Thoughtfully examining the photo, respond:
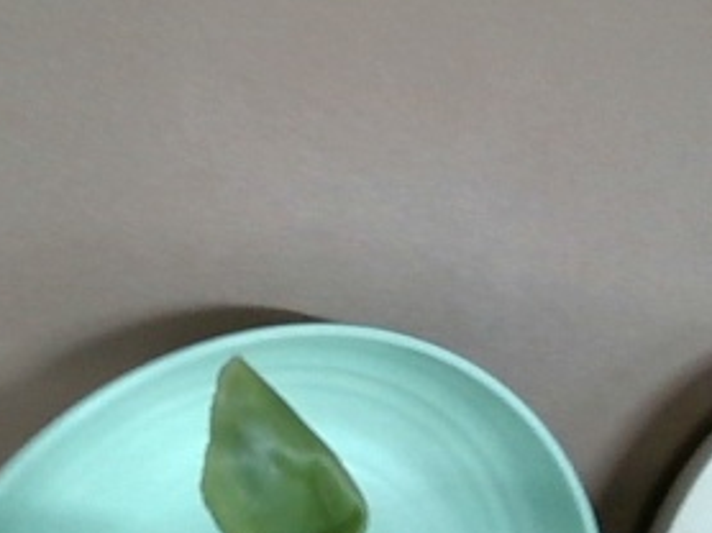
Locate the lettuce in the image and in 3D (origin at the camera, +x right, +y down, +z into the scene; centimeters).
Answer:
(277, 511), at (-1.0, 3.2, 13.2)

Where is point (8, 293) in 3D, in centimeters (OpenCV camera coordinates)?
(-8.3, 0.6, 23.9)

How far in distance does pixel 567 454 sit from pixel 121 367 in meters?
0.141

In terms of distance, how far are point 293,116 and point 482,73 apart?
60mm

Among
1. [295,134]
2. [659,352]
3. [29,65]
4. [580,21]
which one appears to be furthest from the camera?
[659,352]

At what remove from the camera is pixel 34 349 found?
0.794ft

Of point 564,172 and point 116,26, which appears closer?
point 116,26

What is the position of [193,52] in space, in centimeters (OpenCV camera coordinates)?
(-4.1, -5.4, 25.1)

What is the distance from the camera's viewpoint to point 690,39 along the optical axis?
1.031 ft

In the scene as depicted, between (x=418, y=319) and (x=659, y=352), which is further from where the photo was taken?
(x=659, y=352)

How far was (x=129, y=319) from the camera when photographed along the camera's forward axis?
0.822 ft

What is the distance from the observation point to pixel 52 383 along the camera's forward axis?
0.244m

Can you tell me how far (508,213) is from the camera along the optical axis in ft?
0.960

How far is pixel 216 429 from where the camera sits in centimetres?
14.1

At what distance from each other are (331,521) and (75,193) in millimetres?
138

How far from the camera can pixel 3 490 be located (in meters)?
0.220

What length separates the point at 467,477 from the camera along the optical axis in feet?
0.918

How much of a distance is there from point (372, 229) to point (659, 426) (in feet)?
0.401
